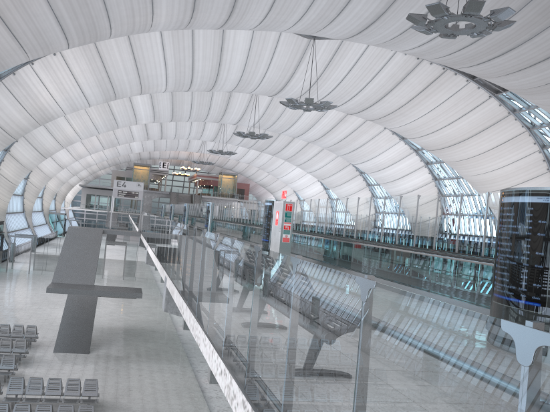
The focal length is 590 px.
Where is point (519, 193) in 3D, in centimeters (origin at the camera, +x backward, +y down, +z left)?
(-689, -14, -279)

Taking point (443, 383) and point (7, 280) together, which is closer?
point (443, 383)

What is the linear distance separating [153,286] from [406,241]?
34.8m

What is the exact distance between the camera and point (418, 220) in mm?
14968

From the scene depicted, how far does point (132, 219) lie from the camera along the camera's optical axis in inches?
2274

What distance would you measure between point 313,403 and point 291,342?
0.47 metres

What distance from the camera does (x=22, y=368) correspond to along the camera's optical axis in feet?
69.4

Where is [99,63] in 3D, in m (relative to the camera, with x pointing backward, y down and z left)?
(-41.00, -9.94, 12.27)

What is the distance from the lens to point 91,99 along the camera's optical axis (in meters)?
44.9

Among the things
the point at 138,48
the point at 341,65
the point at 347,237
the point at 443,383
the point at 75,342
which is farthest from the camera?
the point at 341,65

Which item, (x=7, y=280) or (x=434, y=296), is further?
(x=7, y=280)

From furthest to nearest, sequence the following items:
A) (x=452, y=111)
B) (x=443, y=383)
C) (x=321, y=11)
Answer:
(x=452, y=111), (x=321, y=11), (x=443, y=383)

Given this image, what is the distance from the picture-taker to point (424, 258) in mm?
11413

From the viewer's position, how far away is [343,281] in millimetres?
2577

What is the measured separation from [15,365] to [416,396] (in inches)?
833

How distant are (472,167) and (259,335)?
172 feet

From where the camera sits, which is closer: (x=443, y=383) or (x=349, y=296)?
(x=443, y=383)

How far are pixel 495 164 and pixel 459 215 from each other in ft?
136

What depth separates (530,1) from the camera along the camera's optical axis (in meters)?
28.4

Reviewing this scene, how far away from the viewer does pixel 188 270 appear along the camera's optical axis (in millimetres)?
8170

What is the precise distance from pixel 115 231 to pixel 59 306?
8.36 metres

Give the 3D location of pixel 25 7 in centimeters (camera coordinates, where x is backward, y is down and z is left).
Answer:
(-2437, -827, 1039)

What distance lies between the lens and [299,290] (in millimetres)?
3176
